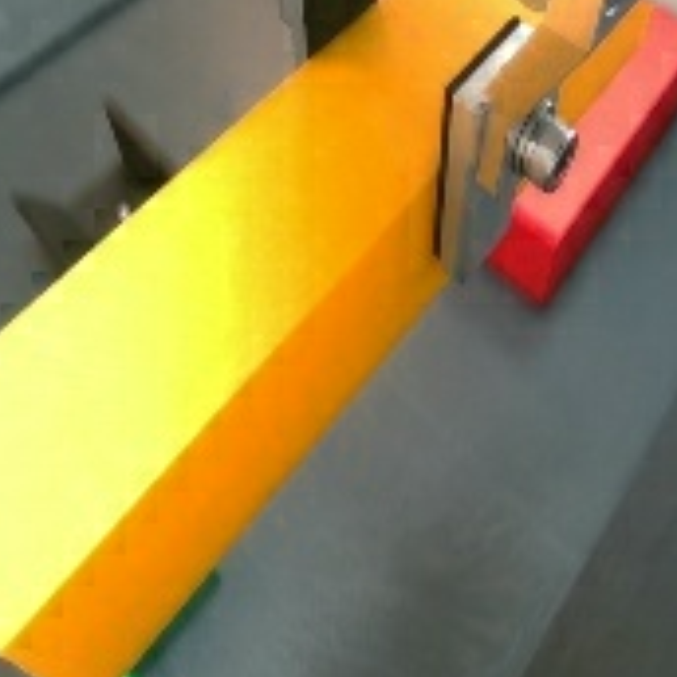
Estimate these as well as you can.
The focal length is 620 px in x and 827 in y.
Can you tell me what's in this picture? A long yellow-orange block lies close to the camera beside a metal gripper part with a screw, with a red block on a grey surface and a bit of green at the bottom edge.
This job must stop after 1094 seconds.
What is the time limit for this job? The time limit is 1094 seconds.
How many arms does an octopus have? An octopus has eight arms.
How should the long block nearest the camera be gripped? Squeeze it gently across its narrow sides.
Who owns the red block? I can't tell from the photo.
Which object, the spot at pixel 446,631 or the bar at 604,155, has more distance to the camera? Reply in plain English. The bar at 604,155 is further away.
